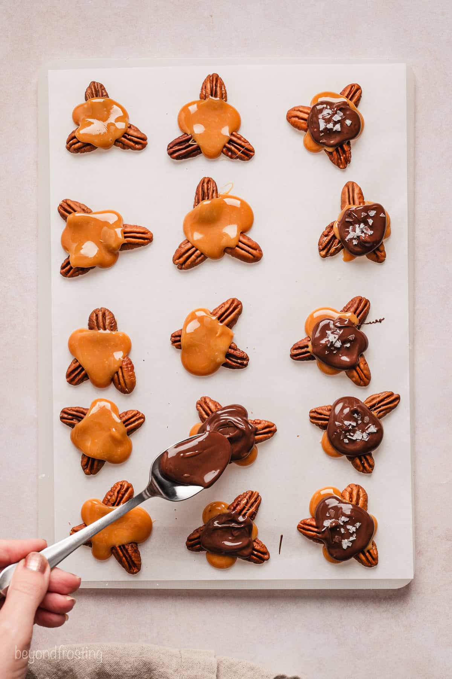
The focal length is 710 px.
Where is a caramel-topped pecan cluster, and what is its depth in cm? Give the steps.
Pixel: (210, 126)
Endpoints: (208, 157), (213, 73)
Apparent size = sqrt((213 - 208)^2 + (157 - 73)^2) = 84 px
Actual size: about 5.7 cm
Distance = focal length * actual size / apparent size = 710 * 5.7 / 84 = 48.2 cm
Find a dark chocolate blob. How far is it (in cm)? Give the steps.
Pixel: (196, 460)
Endpoints: (160, 472), (229, 448)
Apparent size = sqrt((229 - 160)^2 + (472 - 448)^2) = 73 px
Actual size: about 4.7 cm
Distance = focal length * actual size / apparent size = 710 * 4.7 / 73 = 45.7 cm
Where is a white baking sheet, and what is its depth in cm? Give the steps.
Pixel: (260, 329)
Endpoints: (219, 64), (243, 585)
Apparent size = sqrt((243 - 219)^2 + (585 - 64)^2) = 522 px
Actual size: about 36.1 cm
Distance = focal length * actual size / apparent size = 710 * 36.1 / 522 = 49.1 cm
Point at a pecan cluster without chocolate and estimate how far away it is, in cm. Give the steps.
Pixel: (118, 530)
Endpoints: (108, 491), (131, 574)
Apparent size = sqrt((131 - 108)^2 + (574 - 491)^2) = 86 px
Actual size: about 5.8 cm
Distance = focal length * actual size / apparent size = 710 * 5.8 / 86 = 47.9 cm
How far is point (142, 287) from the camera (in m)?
0.49
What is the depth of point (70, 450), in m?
0.49
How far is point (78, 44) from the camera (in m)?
0.50
